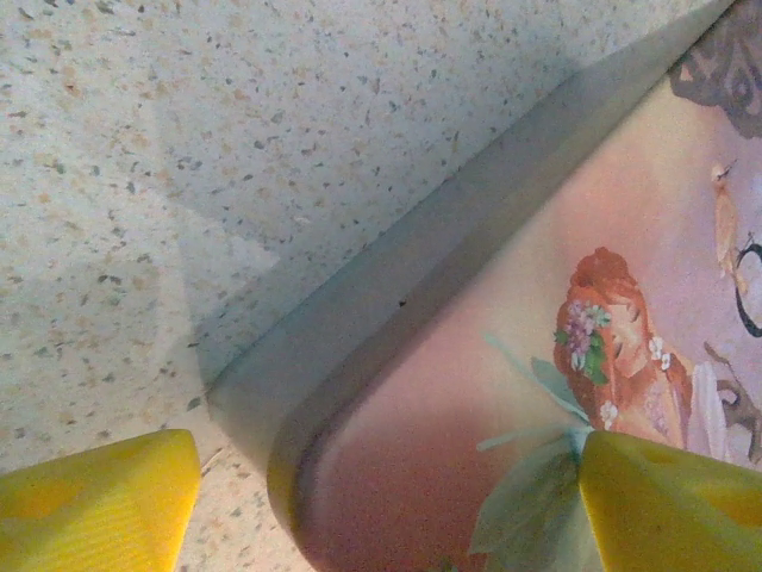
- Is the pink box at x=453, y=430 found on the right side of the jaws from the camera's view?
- yes
